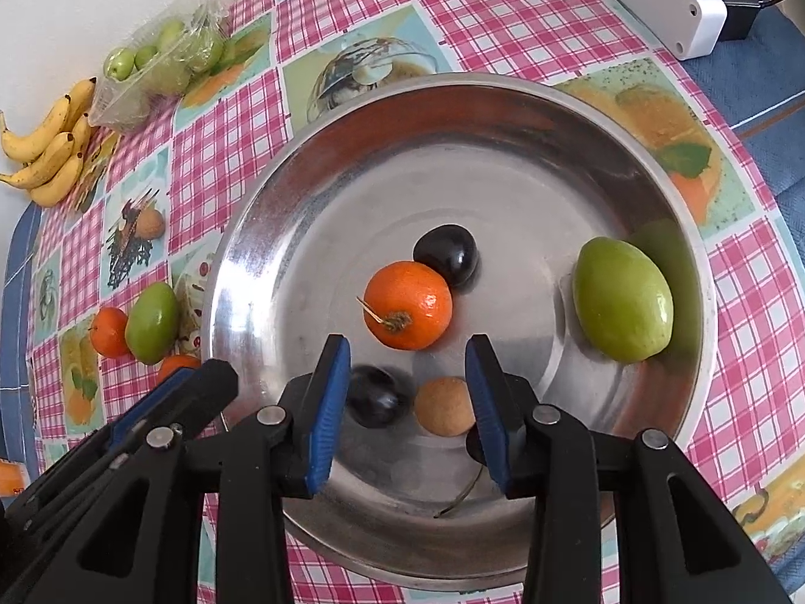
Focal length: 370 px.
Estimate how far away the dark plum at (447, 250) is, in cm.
15.8
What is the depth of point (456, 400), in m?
0.138
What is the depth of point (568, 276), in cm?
15.9
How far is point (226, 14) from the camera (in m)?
0.297
